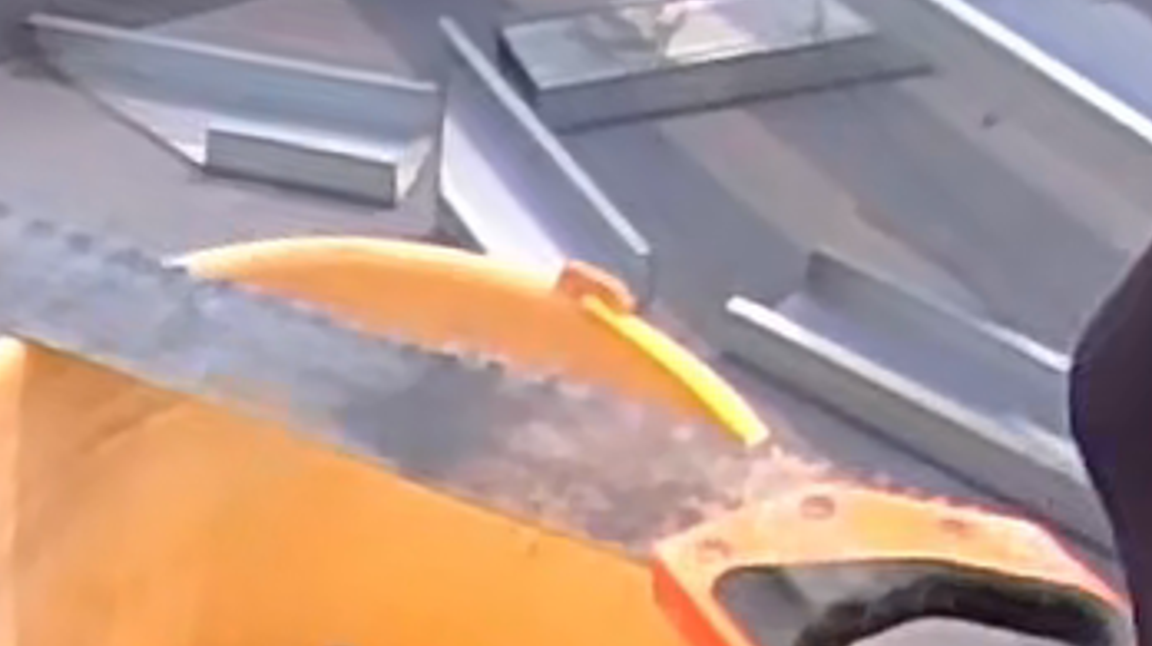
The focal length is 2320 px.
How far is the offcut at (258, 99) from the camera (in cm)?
128.1
